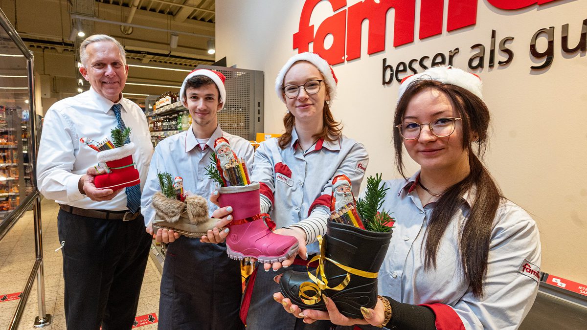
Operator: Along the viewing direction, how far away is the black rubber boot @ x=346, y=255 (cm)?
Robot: About 67.3 cm from the camera.
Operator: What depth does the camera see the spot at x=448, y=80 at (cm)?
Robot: Depth: 81.2 cm.
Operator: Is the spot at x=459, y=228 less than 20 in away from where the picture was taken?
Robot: No
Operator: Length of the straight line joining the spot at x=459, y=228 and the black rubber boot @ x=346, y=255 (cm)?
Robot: Roughly 26.7 cm.
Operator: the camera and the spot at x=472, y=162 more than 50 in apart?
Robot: No
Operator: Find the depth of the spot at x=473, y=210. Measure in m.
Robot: Looks like 0.775 m.
